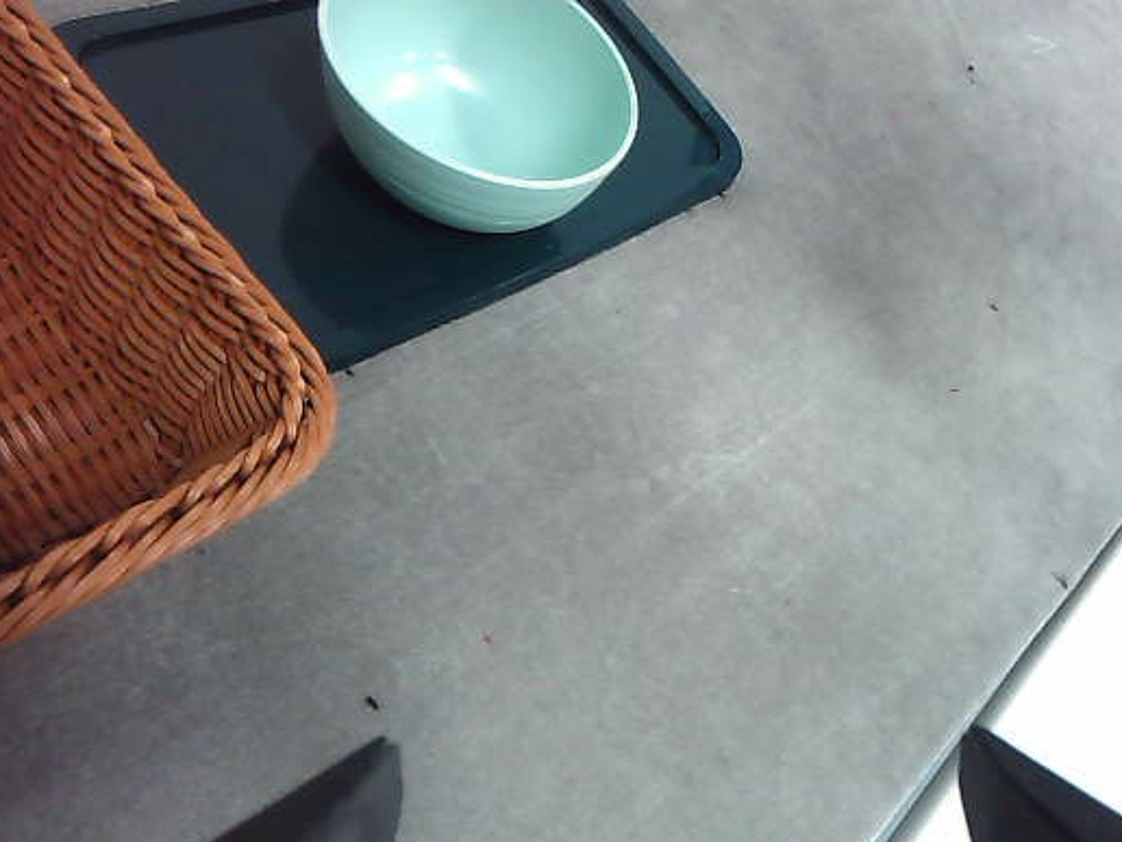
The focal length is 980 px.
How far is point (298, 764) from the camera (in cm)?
29.9
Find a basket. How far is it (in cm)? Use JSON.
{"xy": [157, 397], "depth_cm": 30.8}
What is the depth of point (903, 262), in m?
0.525
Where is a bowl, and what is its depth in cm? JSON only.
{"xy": [485, 109], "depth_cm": 43.3}
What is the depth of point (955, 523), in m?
0.461
